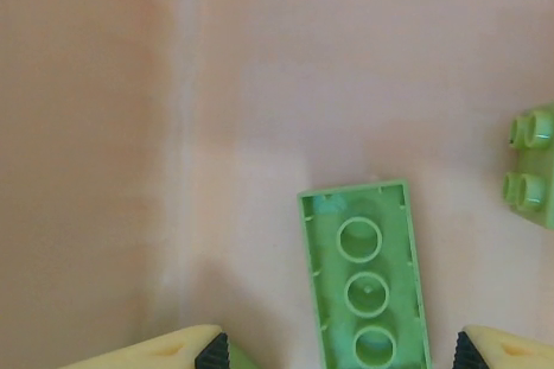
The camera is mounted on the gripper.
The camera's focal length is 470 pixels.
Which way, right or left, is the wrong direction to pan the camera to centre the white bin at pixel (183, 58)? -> right
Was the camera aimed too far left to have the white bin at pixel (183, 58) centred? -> no
